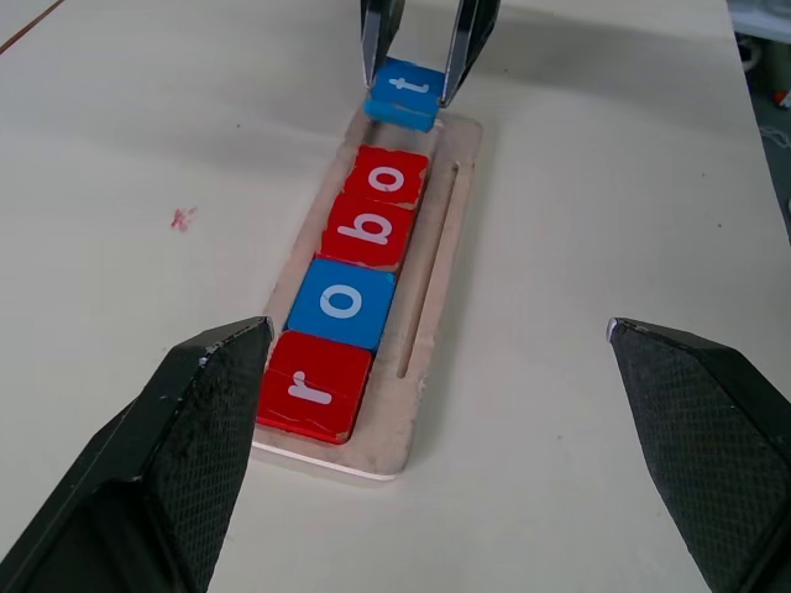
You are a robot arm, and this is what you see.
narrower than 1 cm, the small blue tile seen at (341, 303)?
no
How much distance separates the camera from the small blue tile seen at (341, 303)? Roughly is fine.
17 cm
